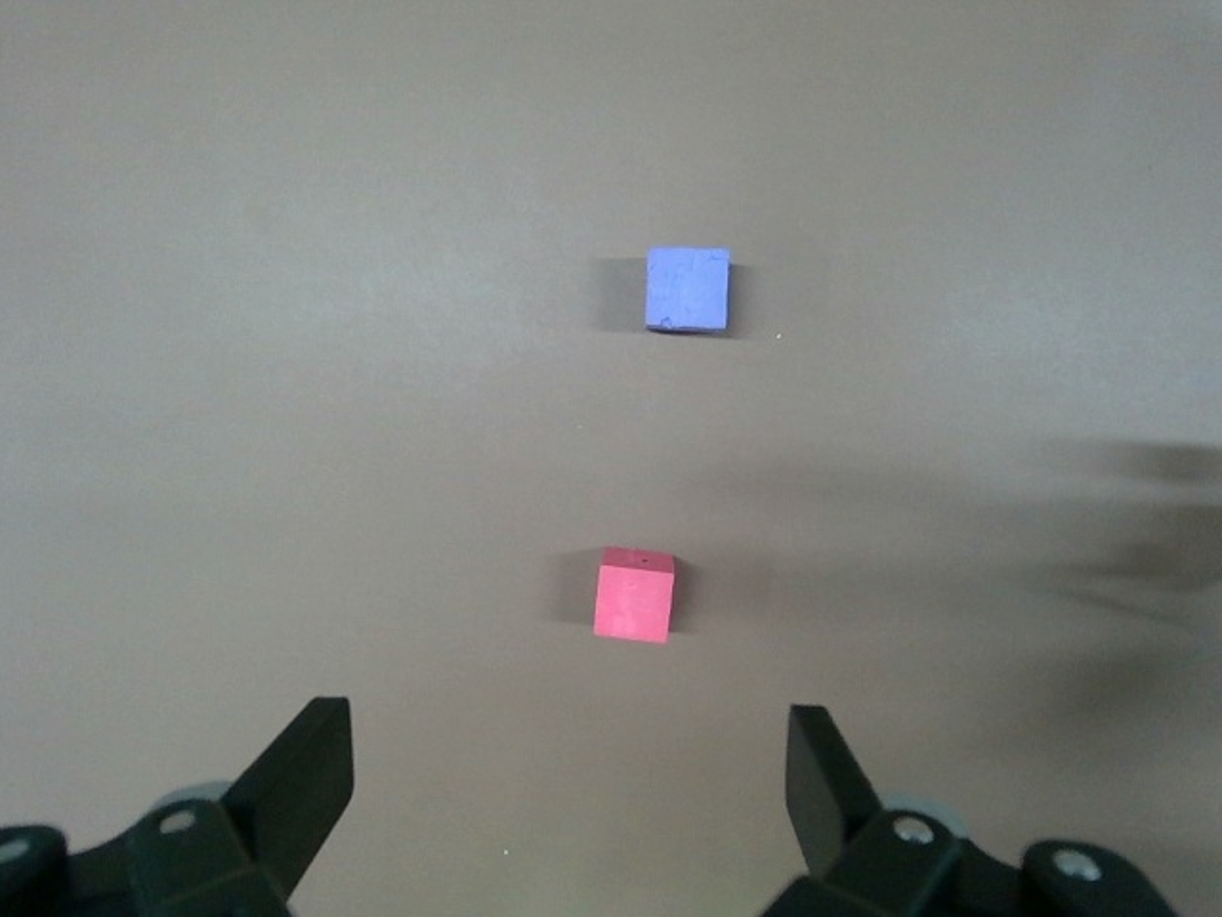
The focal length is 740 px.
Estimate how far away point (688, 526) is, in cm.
64.1
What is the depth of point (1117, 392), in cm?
61.3
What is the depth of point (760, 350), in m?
0.62
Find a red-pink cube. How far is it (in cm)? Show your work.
Position in the image: (632, 595)
Opposite edges: (595, 590), (673, 599)
Size in pixels = sqrt((673 - 595)^2 + (599 - 590)^2) = 79 px
Real size: about 6.3 cm
Depth = focal length * real size / size in pixels = 740 * 6.3 / 79 = 59.0 cm
